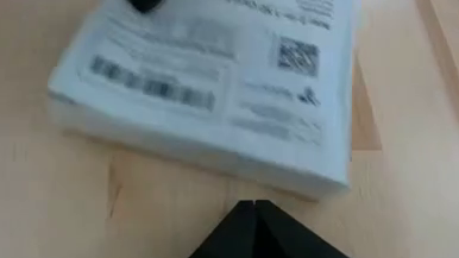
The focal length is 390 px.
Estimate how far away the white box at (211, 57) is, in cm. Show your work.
True size ≈ 9.6 cm
Opposite edges: (67, 49), (351, 66)
Size in the image = sqrt((351 - 67)^2 + (66 - 49)^2) = 285 px
Depth = focal length * true size / size in the image = 390 * 9.6 / 285 = 13.1 cm
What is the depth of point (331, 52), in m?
0.14
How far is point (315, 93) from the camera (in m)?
0.13
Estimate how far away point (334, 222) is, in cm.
11.2
